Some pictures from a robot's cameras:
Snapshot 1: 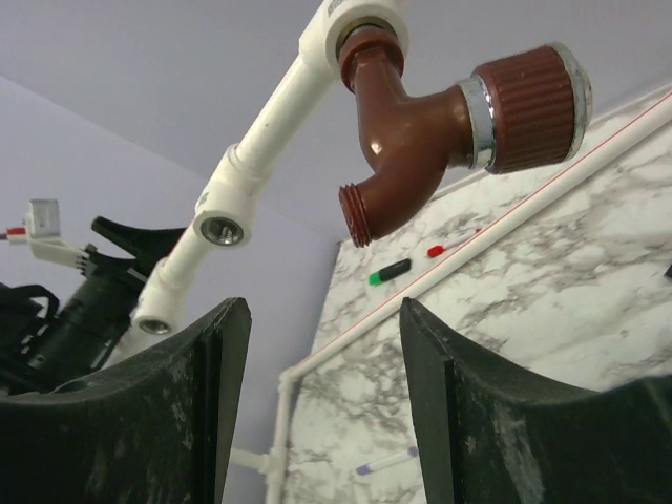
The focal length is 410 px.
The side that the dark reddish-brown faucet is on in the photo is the right.
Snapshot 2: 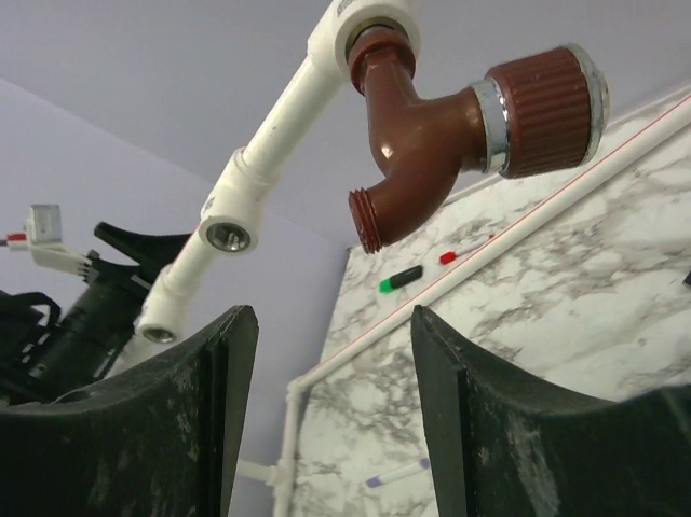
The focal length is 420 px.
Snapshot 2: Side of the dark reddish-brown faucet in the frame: right.
